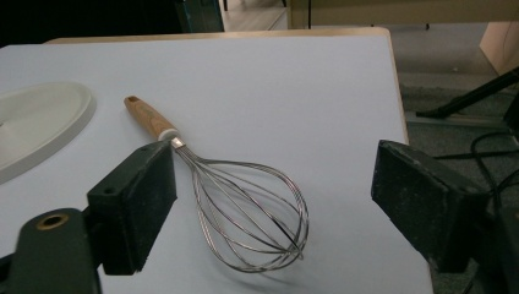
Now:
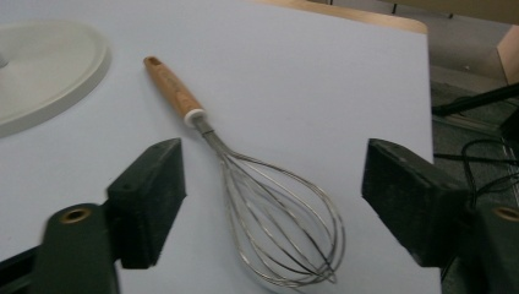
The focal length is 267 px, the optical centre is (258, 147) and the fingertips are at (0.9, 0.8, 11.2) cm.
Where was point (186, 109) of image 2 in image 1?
[159, 131]
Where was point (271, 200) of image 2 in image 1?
[241, 196]
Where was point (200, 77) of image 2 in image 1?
[176, 106]
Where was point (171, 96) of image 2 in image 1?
[147, 123]
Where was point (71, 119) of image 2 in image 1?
[59, 160]
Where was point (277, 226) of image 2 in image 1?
[247, 217]
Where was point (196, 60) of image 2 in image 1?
[172, 93]
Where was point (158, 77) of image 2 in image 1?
[136, 111]
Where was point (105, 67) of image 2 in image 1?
[91, 113]
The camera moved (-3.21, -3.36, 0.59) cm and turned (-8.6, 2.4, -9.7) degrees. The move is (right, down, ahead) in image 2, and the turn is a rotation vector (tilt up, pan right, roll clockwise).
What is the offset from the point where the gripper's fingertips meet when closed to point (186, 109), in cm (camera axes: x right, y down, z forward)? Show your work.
Same point in image 1: (159, 131)
Lens distortion: small
With the camera's turn undone = (159, 131) rotated by (8.6, -2.4, 9.7) degrees = (151, 71)
Shift in y = 71 - 109 = -38 px
Pixels from centre = 71 - 147 = -76 px
Depth = (focal length * move down - pixels from centre * move ahead) / shift = (267 * (-3.36) - (-76) * 0.59) / (-38) = (-897.12 - (-44.84)) / (-38) = -852.28 / (-38) = 22.4 cm
Right of the camera = (x - centre x) * depth / focal length = (186 - 258) * 22.4 / 267 = -6.0 cm
Down from the camera = (y - centre y) * depth / focal length = (109 - 147) * 22.4 / 267 = -3.2 cm
Offset = (right, down, depth) - fingertips = (-6.0, -3.2, 22.4) - (0.9, 0.8, 11.2) = (-6.9, -4.0, 11.2) cm
Is that point where the fingertips would close? no
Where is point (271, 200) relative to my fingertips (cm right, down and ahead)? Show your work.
Same point in image 1: (241, 196)
Lens distortion: small
With the camera's turn undone = (241, 196) rotated by (8.6, -2.4, 9.7) degrees = (226, 151)
Shift in y = 151 - 200 = -49 px
Pixels from centre = 151 - 147 = 4 px
Depth = (focal length * move down - pixels from centre * move ahead) / shift = (267 * (-3.36) - 4 * 0.59) / (-49) = (-897.12 - 2.36) / (-49) = -899.48 / (-49) = 18.4 cm
Right of the camera = (x - centre x) * depth / focal length = (271 - 258) * 18.4 / 267 = 0.9 cm
Down from the camera = (y - centre y) * depth / focal length = (200 - 147) * 18.4 / 267 = 3.7 cm
Offset = (right, down, depth) - fingertips = (0.9, 3.7, 18.4) - (0.9, 0.8, 11.2) = (0.0, 2.9, 7.2) cm
Is that point where the fingertips would close? no
